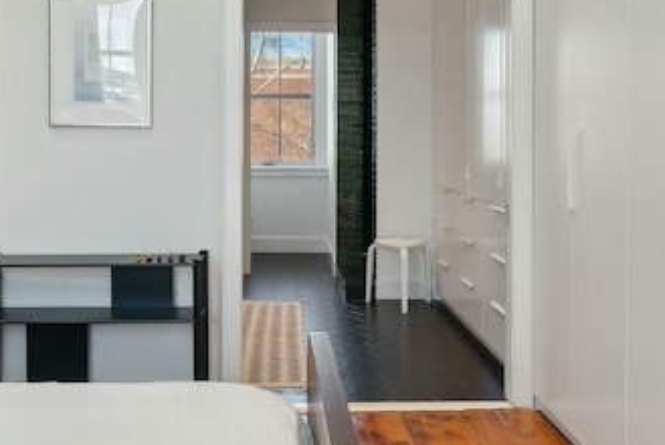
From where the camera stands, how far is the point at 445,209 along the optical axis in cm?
555

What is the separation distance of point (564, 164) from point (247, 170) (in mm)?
3944

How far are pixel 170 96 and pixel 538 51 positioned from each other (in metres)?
1.66

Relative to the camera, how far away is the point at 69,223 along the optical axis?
11.6 ft

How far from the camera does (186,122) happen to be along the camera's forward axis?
139 inches

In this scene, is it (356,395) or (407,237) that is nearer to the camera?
(356,395)

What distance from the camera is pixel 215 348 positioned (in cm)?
365

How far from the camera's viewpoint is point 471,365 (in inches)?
171

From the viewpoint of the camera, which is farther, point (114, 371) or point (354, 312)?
point (354, 312)

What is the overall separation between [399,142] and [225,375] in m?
2.76

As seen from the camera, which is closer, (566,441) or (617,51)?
(617,51)

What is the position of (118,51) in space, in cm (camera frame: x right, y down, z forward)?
(-97, -77, 346)

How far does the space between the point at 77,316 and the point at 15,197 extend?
63 cm

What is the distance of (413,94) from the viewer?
230 inches

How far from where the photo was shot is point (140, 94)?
11.4 feet

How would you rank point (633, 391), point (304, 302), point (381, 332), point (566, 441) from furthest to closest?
point (304, 302) → point (381, 332) → point (566, 441) → point (633, 391)

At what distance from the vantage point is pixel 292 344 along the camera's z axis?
15.5ft

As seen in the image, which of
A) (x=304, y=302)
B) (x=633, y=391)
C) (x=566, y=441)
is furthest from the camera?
(x=304, y=302)

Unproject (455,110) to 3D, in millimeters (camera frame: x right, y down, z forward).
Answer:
(807, -745, 5197)

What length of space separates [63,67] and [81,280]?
97cm

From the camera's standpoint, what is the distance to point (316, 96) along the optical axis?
8474 millimetres

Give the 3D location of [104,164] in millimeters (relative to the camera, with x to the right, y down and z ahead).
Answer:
(-1045, -264, 3530)

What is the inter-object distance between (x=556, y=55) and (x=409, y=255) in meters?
2.81
